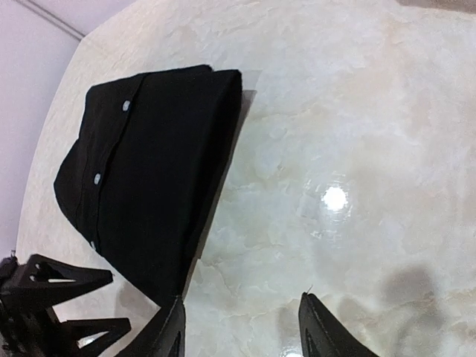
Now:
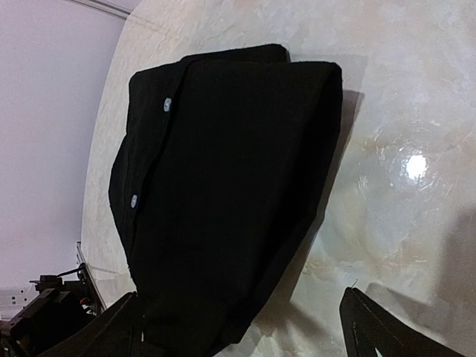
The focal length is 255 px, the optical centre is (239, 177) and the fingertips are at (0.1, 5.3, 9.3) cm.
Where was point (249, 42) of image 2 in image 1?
[187, 63]
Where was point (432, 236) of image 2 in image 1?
[295, 160]
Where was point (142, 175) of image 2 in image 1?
[106, 156]
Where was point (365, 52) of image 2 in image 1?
[260, 67]
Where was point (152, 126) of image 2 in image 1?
[113, 121]
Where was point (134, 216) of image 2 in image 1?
[99, 188]
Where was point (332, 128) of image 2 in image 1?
[236, 107]
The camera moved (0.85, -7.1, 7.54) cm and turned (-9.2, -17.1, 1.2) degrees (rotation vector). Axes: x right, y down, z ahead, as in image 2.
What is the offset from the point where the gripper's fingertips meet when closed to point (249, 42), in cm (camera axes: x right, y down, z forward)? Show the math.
Same point in image 1: (187, 63)
Lens distortion: noticeable, but triangulation still works here
Without the rotation = (187, 63) rotated by (9.2, 17.1, -1.2) degrees = (260, 13)
Parallax in y = 13 - 42 = -29 px
Pixels from centre = 13 - 177 = -164 px
Depth = (focal length * move down - pixels from centre * move ahead) / parallax = (255 * (-7.1) - (-164) * 7.54) / (-29) = (-1810.5 - (-1236.56)) / (-29) = -573.94 / (-29) = 19.8 cm
Right of the camera ~ 0.9 cm
Down from the camera ~ -11.7 cm
Offset = (right, down, depth) - fingertips = (0.9, -11.7, 19.8) - (0.1, 5.3, 9.3) = (0.8, -17.0, 10.5) cm
Would the fingertips close on that exact spot? no
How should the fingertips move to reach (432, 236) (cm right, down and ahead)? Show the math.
Same point in image 1: (295, 160)
Lens distortion: too large to triangulate
Estimated depth ~ 9.1 cm
Right of the camera ~ 8.8 cm
Down from the camera ~ 2.7 cm
Offset = (right, down, depth) - fingertips = (8.8, 2.7, 9.1) - (0.1, 5.3, 9.3) = (8.7, -2.6, -0.2) cm
Would the fingertips close on that exact spot? no
